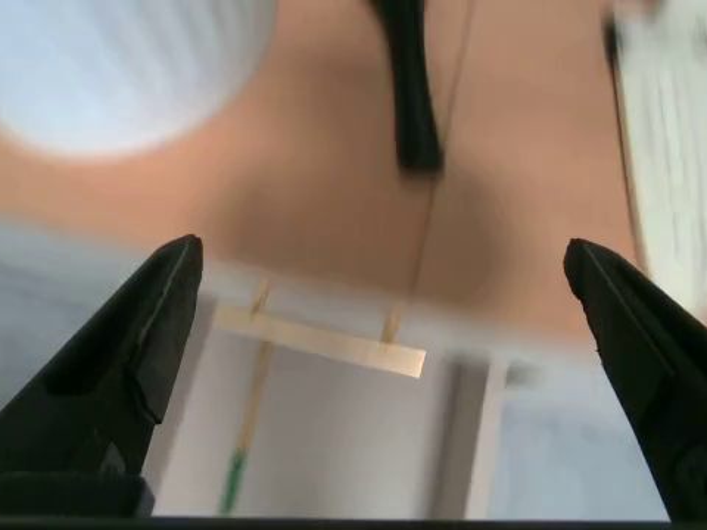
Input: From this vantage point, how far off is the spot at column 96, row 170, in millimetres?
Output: It's roughly 214 millimetres from the lens.
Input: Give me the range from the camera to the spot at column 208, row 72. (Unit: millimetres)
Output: Its depth is about 219 millimetres.
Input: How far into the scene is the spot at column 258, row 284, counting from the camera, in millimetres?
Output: That's 205 millimetres.
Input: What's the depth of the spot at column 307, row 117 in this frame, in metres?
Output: It's about 0.229 metres away.
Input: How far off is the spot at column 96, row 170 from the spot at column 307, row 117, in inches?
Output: Just about 3.9 inches.
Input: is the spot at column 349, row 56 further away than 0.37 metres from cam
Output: no
